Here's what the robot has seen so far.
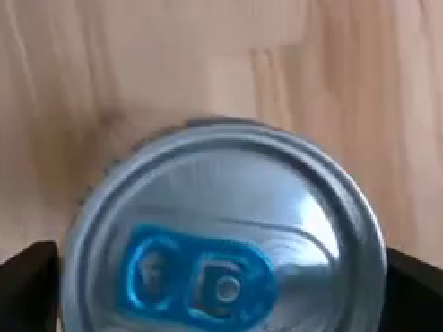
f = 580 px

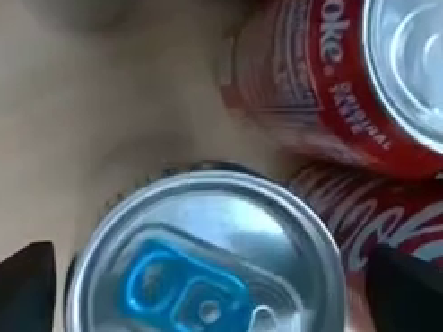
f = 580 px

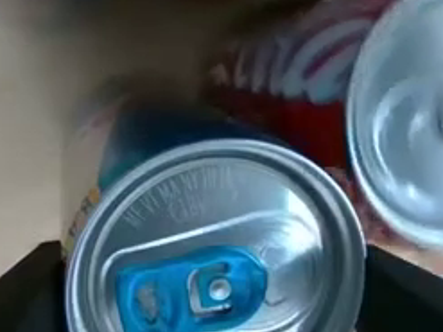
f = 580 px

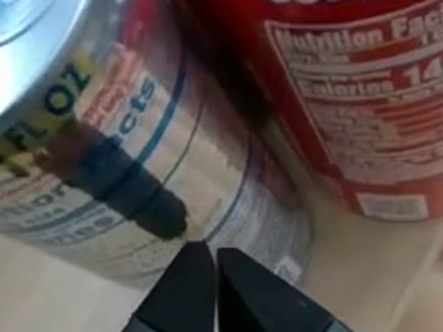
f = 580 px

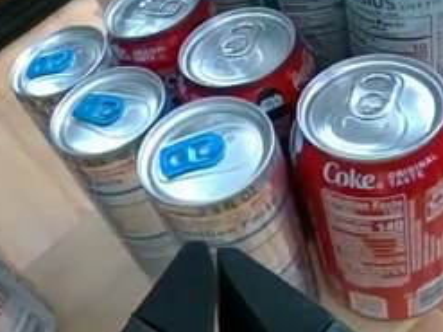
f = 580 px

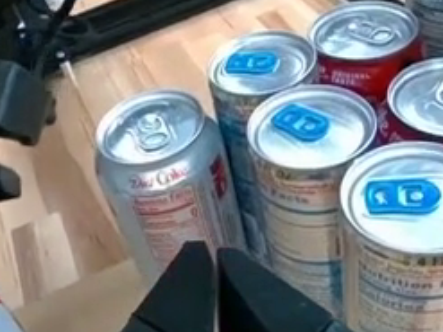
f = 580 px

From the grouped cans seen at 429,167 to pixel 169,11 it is 0.516 meters.
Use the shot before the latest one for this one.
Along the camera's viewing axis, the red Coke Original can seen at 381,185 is 0.211 meters out.
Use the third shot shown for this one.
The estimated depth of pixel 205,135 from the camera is 0.096 meters.
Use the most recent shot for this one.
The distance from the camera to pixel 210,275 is 0.090 meters.
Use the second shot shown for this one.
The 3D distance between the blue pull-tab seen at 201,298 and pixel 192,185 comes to 0.020 meters.
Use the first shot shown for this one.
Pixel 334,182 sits 0.093 meters from the camera.
